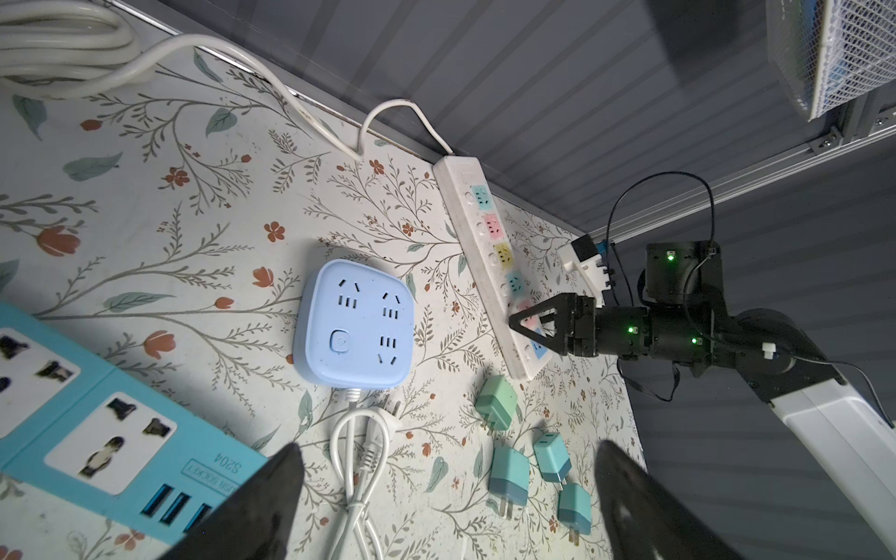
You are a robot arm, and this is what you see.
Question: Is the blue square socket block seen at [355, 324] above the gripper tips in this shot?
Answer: Yes.

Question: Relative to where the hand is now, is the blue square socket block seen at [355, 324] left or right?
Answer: Left.

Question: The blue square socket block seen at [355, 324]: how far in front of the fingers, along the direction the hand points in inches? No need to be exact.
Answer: Approx. 6 inches.

